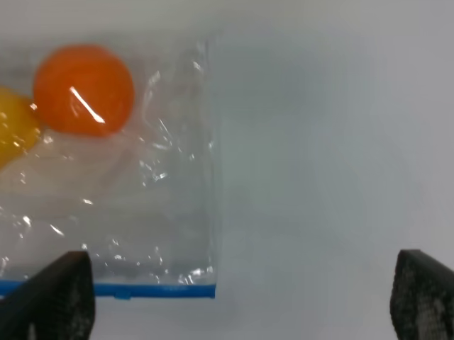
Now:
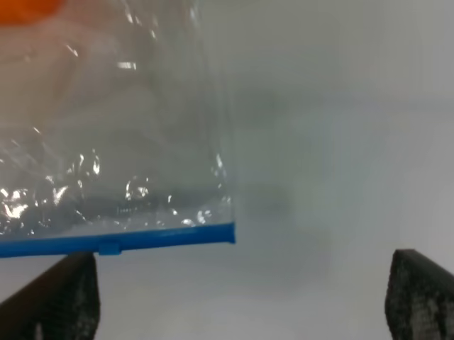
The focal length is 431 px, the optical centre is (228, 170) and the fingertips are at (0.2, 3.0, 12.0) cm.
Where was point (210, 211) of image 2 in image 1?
[199, 274]
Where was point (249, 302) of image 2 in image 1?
out of view
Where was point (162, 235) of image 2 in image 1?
[163, 289]
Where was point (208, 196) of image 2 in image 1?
[199, 265]
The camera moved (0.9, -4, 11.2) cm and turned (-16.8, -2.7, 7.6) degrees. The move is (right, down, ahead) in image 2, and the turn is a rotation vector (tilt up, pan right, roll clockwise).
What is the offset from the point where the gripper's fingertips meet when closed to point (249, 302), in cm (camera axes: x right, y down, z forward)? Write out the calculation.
In image 1: out of view, so can't triangulate
Estimated depth ≈ 23.2 cm
Right of the camera = (x - centre x) × depth / focal length = (249 - 228) × 23.2 / 431 = 1.1 cm
Down from the camera = (y - centre y) × depth / focal length = (302 - 170) × 23.2 / 431 = 7.1 cm
From the fingertips = (right, down, depth) - fingertips = (1.1, 7.1, 23.2) - (0.2, 3.0, 12.0) = (0.9, 4.1, 11.2) cm
Would the fingertips close on that exact spot? no
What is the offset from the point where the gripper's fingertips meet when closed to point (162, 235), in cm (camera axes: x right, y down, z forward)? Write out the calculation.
In image 1: (163, 289)
Lens distortion: small
Without the rotation = (163, 289) rotated by (16.8, 2.7, -7.6) degrees = (193, 166)
Parallax in y = 166 - 235 = -69 px
Pixels from centre = 166 - 170 = -4 px
Depth = (focal length × move down - pixels from centre × move ahead) / parallax = (431 × (-4) - (-4) × 11.2) / (-69) = (-1724 - (-44.8)) / (-69) = -1679.2 / (-69) = 24.3 cm
Right of the camera = (x - centre x) × depth / focal length = (162 - 228) × 24.3 / 431 = -3.7 cm
Down from the camera = (y - centre y) × depth / focal length = (235 - 170) × 24.3 / 431 = 3.7 cm
From the fingertips = (right, down, depth) - fingertips = (-3.7, 3.7, 24.3) - (0.2, 3.0, 12.0) = (-3.9, 0.7, 12.3) cm
Would the fingertips close on that exact spot? no
